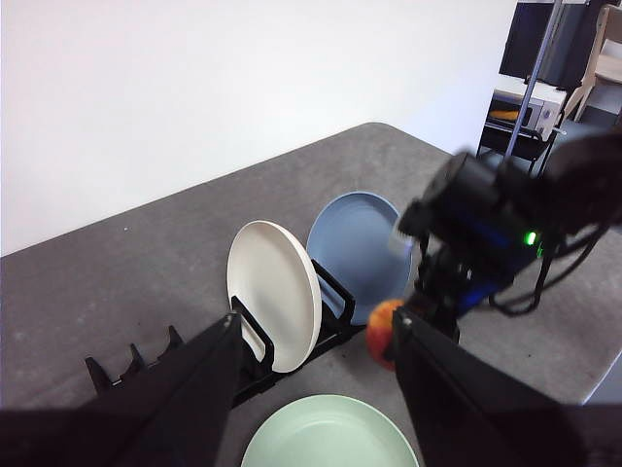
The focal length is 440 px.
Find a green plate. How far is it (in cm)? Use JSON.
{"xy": [327, 430], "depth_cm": 54.5}
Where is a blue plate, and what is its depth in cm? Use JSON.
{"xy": [351, 231], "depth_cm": 68.8}
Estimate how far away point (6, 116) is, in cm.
66.9
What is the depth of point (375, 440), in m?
0.537
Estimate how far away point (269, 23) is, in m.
0.881
